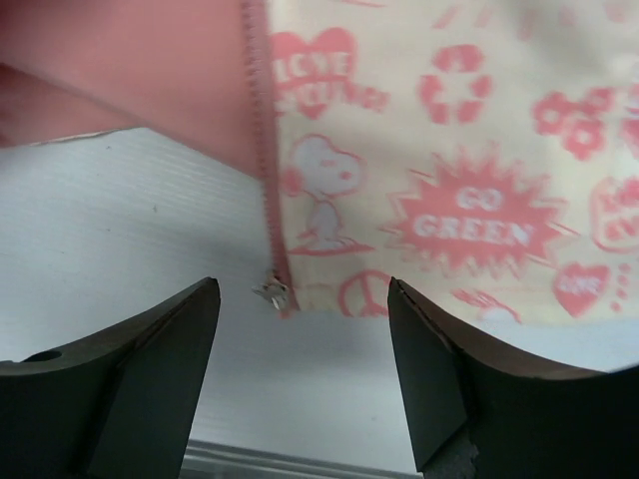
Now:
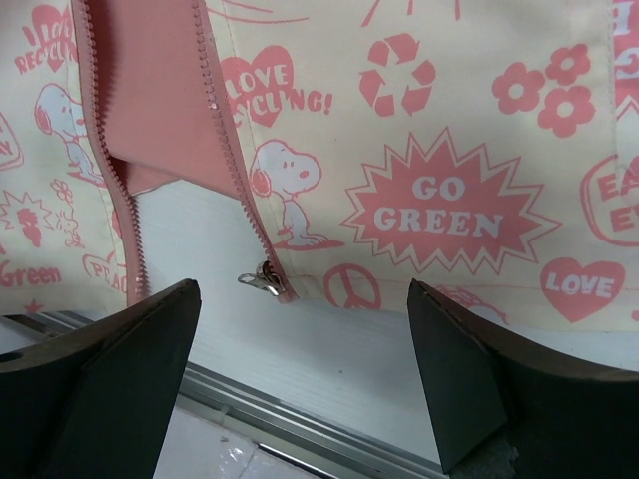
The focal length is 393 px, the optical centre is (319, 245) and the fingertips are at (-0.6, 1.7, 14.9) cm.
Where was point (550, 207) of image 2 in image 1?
[568, 219]
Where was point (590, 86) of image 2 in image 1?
[606, 121]
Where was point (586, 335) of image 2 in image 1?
[583, 327]
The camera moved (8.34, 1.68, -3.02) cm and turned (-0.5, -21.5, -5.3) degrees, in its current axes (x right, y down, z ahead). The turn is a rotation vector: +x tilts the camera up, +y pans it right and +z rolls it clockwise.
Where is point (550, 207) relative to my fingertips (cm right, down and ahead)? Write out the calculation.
Same point in image 1: (568, 219)
Lens distortion: small
Without the rotation = (568, 219) rotated by (0.5, 21.5, 5.3) degrees = (860, 246)
Parallax in x = 860 - 550 = 310 px
Pixels from centre = 860 - 319 = 541 px
Depth = (focal length * move right - pixels from centre * move ahead) / parallax = (393 * 8.34 - 541 * (-3.02)) / 310 = (3277.62 - (-1633.82)) / 310 = 4911.44 / 310 = 15.8 cm
Right of the camera = (x - centre x) * depth / focal length = (550 - 319) * 15.8 / 393 = 9.3 cm
Down from the camera = (y - centre y) * depth / focal length = (207 - 245) * 15.8 / 393 = -1.5 cm
From the fingertips = (right, down, depth) - fingertips = (9.3, -1.5, 15.8) - (-0.6, 1.7, 14.9) = (9.9, -3.2, 0.9) cm
Between the fingers? no
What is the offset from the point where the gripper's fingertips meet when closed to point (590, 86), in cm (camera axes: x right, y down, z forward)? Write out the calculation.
Same point in image 1: (606, 121)
Lens distortion: small
Without the rotation = (606, 121) rotated by (0.5, 21.5, 5.3) degrees = (961, 102)
Parallax in x = 961 - 590 = 371 px
Pixels from centre = 961 - 319 = 642 px
Depth = (focal length * move right - pixels from centre * move ahead) / parallax = (393 * 8.34 - 642 * (-3.02)) / 371 = (3277.62 - (-1938.84)) / 371 = 5216.46 / 371 = 14.1 cm
Right of the camera ≈ 9.9 cm
Down from the camera ≈ -5.8 cm
From the fingertips = (right, down, depth) - fingertips = (9.9, -5.8, 14.1) - (-0.6, 1.7, 14.9) = (10.5, -7.5, -0.8) cm
Between the fingers? no
